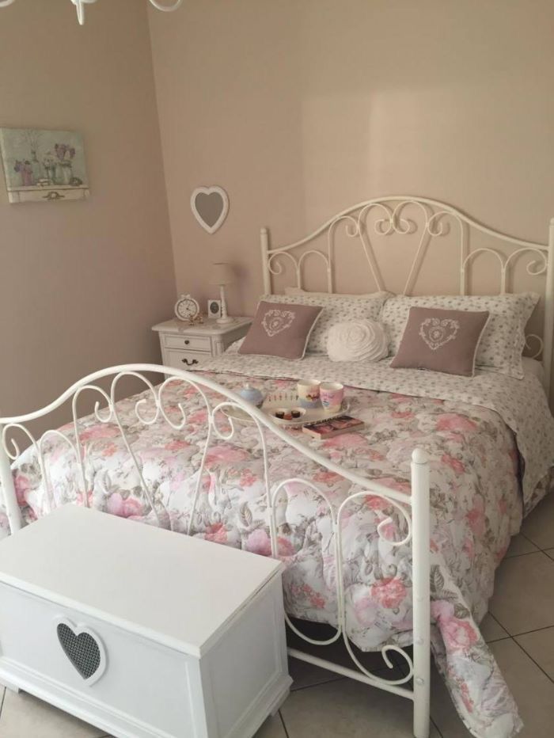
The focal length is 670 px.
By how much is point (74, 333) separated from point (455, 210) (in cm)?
210

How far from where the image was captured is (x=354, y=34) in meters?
3.33

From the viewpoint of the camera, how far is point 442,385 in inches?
105

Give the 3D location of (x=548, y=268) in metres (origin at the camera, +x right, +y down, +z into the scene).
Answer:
(1.24, -0.46, 3.06)

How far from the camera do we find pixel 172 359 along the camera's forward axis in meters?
4.00

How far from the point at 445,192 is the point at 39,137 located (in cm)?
203

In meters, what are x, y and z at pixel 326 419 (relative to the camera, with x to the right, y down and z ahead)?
(0.17, 0.18, 2.34)

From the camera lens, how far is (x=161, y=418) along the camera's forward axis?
2539 mm

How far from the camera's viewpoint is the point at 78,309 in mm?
3664

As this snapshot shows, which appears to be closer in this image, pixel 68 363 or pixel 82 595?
pixel 82 595

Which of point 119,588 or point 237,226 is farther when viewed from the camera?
point 237,226

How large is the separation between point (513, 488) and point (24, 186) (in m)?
2.62

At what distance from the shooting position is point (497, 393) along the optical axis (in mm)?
2594

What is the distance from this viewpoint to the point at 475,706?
160 cm

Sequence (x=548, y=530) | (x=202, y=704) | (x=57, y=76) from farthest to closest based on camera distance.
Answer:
(x=57, y=76)
(x=548, y=530)
(x=202, y=704)

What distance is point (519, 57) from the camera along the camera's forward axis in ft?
9.75

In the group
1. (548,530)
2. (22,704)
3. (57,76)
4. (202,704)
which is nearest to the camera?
(202,704)

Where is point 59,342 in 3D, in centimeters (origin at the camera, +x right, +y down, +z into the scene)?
(-116, -14, 357)

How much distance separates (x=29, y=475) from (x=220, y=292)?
195 centimetres

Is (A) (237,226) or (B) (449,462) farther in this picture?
(A) (237,226)

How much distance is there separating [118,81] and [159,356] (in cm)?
162

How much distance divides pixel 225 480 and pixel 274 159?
2309 mm

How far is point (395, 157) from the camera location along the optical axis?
337 centimetres
